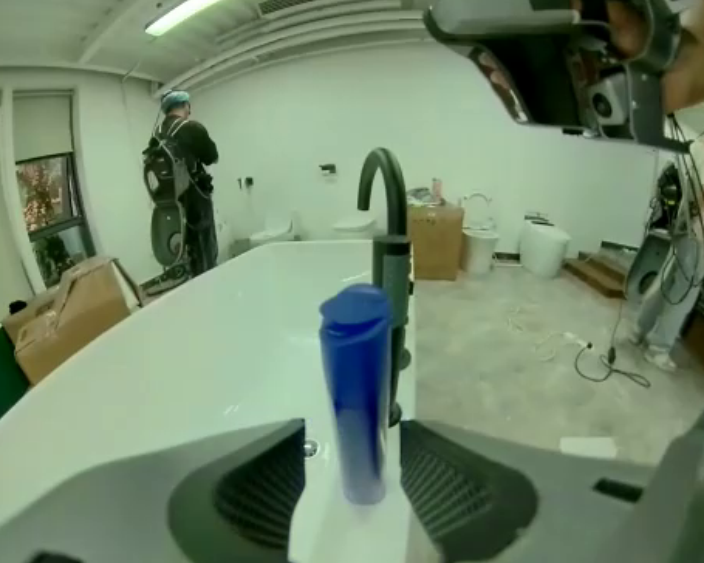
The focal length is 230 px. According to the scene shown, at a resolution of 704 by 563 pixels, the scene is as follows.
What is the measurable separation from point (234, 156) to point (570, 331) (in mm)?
3817

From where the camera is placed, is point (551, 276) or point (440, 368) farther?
point (551, 276)

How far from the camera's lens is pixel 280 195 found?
9.243 feet

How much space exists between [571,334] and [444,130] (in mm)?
2284

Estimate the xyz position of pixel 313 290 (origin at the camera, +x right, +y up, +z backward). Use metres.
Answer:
(-0.189, -0.040, -1.130)

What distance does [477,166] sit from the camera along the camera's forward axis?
2.284 m

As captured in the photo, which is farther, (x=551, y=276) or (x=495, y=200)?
(x=495, y=200)

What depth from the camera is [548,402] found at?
716 millimetres

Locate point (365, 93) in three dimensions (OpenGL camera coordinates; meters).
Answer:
(0.137, 2.061, -2.216)

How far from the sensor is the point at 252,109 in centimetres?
244.7

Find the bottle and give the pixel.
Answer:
(358, 390)

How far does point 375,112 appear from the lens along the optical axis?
2282 millimetres

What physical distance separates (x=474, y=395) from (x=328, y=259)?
0.883 m

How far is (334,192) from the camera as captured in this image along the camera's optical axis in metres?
2.697

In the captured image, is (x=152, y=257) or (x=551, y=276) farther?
(x=152, y=257)

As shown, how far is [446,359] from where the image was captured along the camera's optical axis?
1064 millimetres

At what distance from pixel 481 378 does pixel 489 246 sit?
151.5cm

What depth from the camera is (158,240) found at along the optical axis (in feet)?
4.528
